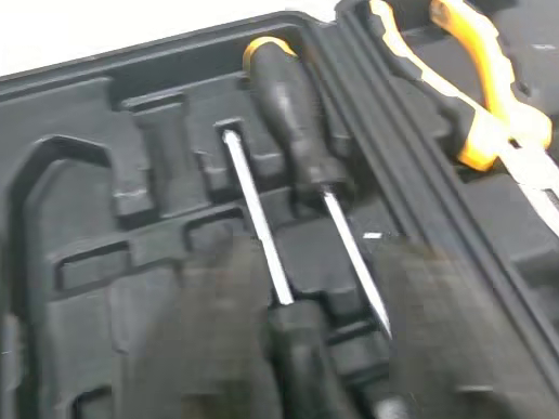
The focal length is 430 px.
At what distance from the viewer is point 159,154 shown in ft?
0.602

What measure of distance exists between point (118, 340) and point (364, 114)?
12.1 cm

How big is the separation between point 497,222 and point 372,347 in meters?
0.063

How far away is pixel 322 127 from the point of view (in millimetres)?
174

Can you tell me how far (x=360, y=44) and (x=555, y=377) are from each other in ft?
0.475

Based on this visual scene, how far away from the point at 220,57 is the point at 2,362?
147mm

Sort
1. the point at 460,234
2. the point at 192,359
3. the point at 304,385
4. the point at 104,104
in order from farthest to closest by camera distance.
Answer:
the point at 104,104 > the point at 460,234 > the point at 304,385 > the point at 192,359

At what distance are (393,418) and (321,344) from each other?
0.050 m

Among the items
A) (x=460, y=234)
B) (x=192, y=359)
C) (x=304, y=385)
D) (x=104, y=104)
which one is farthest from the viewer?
(x=104, y=104)

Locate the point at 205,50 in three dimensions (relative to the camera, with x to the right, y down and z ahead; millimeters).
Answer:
(-34, -73, 194)

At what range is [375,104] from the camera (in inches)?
6.81

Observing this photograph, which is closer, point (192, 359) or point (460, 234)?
point (192, 359)

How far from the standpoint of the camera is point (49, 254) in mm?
160

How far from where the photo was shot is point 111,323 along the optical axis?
14.1cm

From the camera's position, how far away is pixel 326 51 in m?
0.185

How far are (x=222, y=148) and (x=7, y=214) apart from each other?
8.4 centimetres

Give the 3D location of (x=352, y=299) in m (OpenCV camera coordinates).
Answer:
(0.024, 0.030, 0.142)

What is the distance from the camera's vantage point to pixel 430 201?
0.151 meters

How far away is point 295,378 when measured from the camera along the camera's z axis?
0.284ft

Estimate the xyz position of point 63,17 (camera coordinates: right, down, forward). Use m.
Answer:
(-0.130, -0.115, 0.254)

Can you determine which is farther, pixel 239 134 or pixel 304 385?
pixel 239 134

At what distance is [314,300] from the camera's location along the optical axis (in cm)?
14.1

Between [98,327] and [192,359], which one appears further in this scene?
[98,327]
